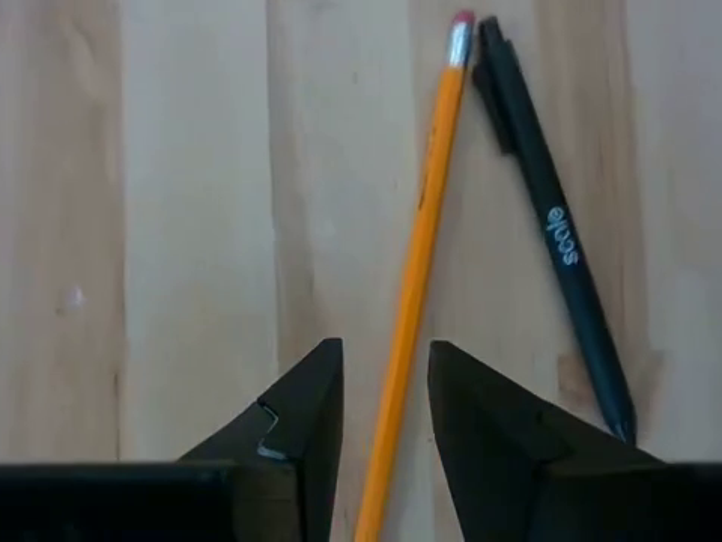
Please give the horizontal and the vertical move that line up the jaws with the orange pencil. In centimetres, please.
Right 2.7 centimeters; up 7.4 centimeters
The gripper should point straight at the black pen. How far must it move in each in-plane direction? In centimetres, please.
Right 3.9 centimeters; up 6.3 centimeters
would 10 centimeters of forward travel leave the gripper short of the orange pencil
No
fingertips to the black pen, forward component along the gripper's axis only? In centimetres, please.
7.0 centimeters
